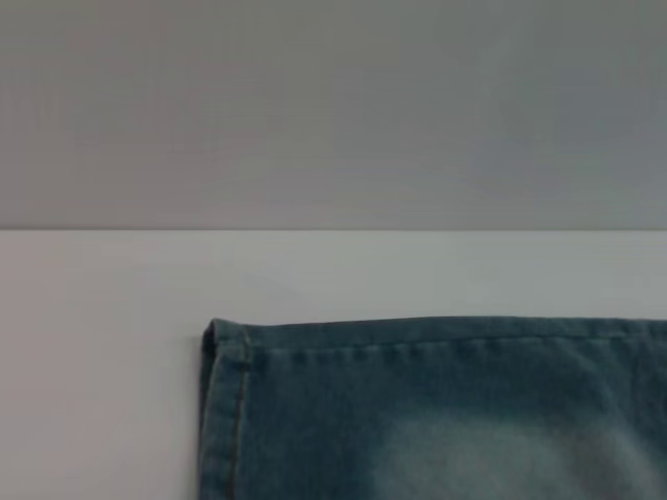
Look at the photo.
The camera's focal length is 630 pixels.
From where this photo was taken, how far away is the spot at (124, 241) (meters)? about 0.408 meters
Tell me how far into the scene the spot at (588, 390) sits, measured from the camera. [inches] about 14.5 inches
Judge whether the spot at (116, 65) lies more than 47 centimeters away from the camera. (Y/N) N
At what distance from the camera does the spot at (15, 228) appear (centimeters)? about 39.9 centimeters
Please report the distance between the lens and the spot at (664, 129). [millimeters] about 460 millimeters
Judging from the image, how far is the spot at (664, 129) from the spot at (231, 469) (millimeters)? about 381 millimeters
